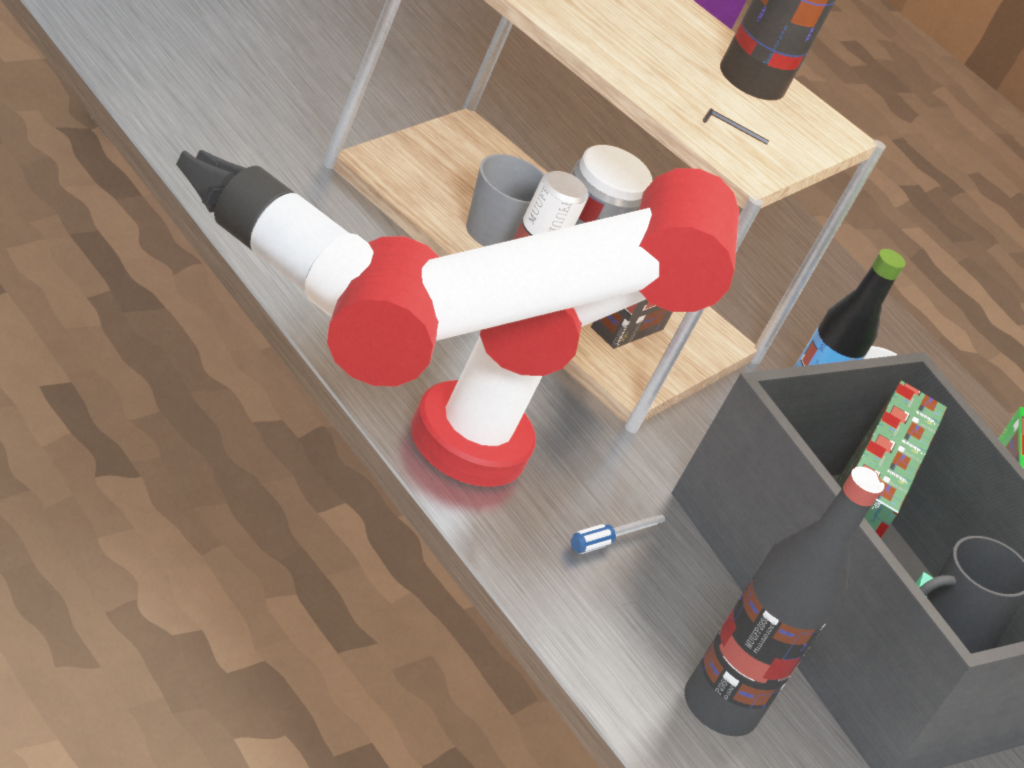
**Question:** How far apart are the hex key at pixel <734, 125> and the screwdriver at pixel <607, 534> in real space, point to point?
[A] 89 cm
[B] 21 cm
[C] 43 cm
**Answer:** C

**Question:** Check: the hex key at pixel <734, 125> nearer than 500 cm to camera?
[A] Yes
[B] No
**Answer:** A

**Question:** Please report the distance between the lens and the screwdriver at pixel <607, 534>.
[A] 345 cm
[B] 215 cm
[C] 894 cm
[D] 555 cm
**Answer:** B

**Question:** Say which is nearer to the lens: the surface at <568, 195> or the bottle at pixel <779, 615>.
[A] the surface at <568, 195>
[B] the bottle at pixel <779, 615>
**Answer:** B

**Question:** what depth is the mug at pixel <978, 590> at
[A] 205 cm
[B] 131 cm
**Answer:** A

**Question:** I want to know how far the surface at <476, 227> is from the camera.
[A] 125 cm
[B] 243 cm
**Answer:** B

